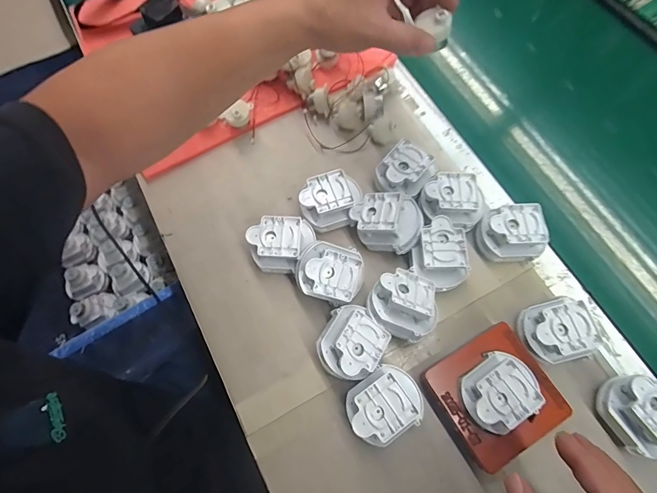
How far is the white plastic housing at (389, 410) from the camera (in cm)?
35.8
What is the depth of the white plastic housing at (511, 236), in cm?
41.8
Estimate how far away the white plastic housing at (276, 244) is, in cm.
41.8
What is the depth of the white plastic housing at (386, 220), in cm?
41.7
